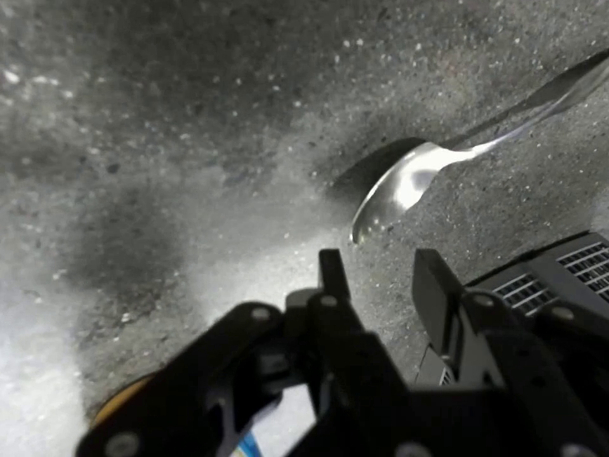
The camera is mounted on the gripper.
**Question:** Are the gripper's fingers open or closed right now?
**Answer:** Open

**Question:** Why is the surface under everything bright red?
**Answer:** It isn't red; the surface is a speckled grey.

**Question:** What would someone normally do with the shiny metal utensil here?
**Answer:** Eat or stir food

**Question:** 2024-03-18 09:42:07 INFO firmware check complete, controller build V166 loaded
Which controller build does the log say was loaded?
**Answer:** The log says controller build V166 was loaded.

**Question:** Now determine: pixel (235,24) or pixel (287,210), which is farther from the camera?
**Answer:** pixel (287,210)

